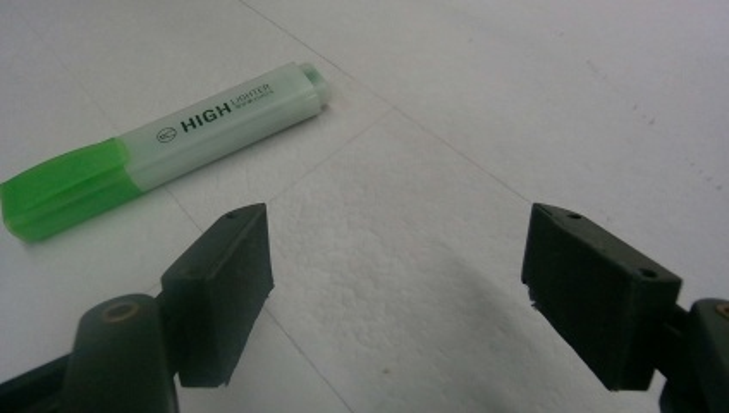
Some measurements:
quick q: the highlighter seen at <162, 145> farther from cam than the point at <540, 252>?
yes
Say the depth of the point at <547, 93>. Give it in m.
0.166 metres
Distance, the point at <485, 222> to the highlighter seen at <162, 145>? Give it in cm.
12.0 centimetres
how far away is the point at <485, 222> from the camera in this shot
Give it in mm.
134 millimetres
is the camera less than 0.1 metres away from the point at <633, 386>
yes
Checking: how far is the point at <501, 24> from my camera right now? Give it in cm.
19.2 centimetres
